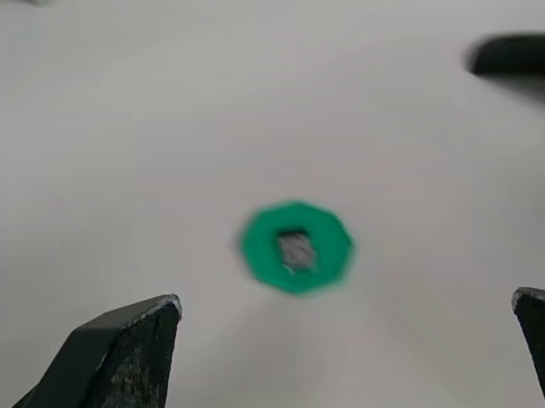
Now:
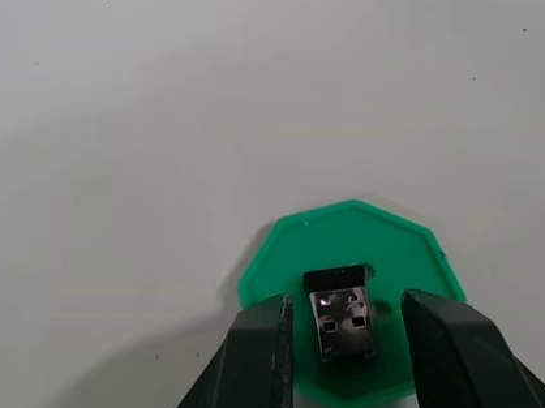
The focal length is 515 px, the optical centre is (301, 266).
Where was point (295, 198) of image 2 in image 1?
[264, 196]
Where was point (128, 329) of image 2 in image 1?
[176, 255]
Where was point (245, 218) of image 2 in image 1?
[238, 205]
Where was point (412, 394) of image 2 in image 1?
[325, 283]
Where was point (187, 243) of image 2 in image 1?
[206, 216]
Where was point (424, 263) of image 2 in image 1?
[332, 227]
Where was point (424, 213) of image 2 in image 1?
[333, 205]
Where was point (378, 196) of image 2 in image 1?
[309, 197]
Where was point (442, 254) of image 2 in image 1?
[341, 223]
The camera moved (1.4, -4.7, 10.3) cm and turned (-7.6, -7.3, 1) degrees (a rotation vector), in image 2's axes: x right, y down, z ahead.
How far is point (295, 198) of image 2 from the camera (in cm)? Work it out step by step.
Same point in image 1: (264, 196)
Lens distortion: small
Without the rotation = (264, 196) rotated by (7.6, 7.3, -1) degrees = (328, 125)
Shift in y = 125 - 198 = -73 px
Pixels from centre = 125 - 266 = -141 px
Depth = (focal length · move down - pixels from centre · move ahead) / shift = (515 · (-4.7) - (-141) · 10.3) / (-73) = (-2420.5 - (-1452.3)) / (-73) = -968.2 / (-73) = 13.3 cm
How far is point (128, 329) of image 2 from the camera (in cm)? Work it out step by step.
Same point in image 1: (176, 255)
Lens distortion: small
Without the rotation = (176, 255) rotated by (7.6, 7.3, -1) degrees = (242, 189)
Shift in y = 189 - 329 = -140 px
Pixels from centre = 189 - 266 = -77 px
Depth = (focal length · move down - pixels from centre · move ahead) / shift = (515 · (-4.7) - (-77) · 10.3) / (-140) = (-2420.5 - (-793.1)) / (-140) = -1627.4 / (-140) = 11.6 cm
